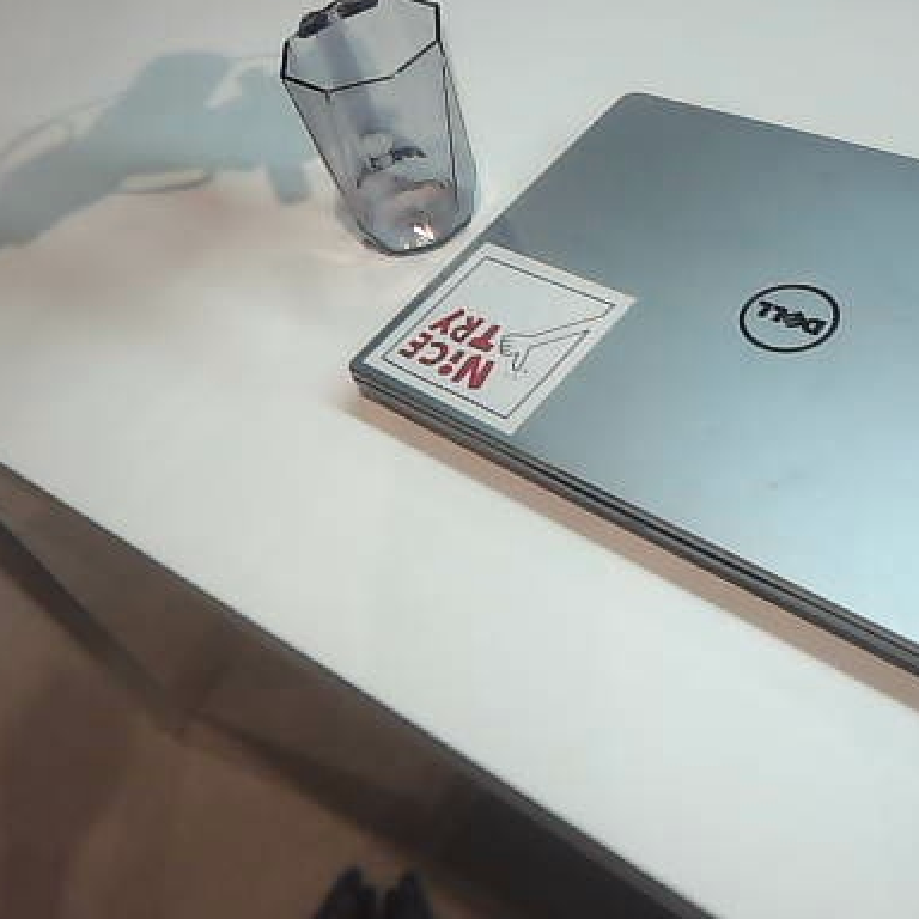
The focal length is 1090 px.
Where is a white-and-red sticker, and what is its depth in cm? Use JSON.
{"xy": [491, 336], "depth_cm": 48.9}
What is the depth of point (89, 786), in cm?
135.2
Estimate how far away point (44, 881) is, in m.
1.284
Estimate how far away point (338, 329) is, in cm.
54.6
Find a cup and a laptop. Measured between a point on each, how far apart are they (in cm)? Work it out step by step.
Cup: at (384, 116), depth ≈ 49.5 cm
Laptop: at (855, 379), depth ≈ 42.8 cm
Offset in the image plane ≈ 22.9 cm
Depth offset = 49.5 - 42.8 = 6.7 cm
Distance = sqrt(offset in the image plane^2 + depth offset^2) = sqrt(22.9^2 + 6.7^2) = 23.9 cm
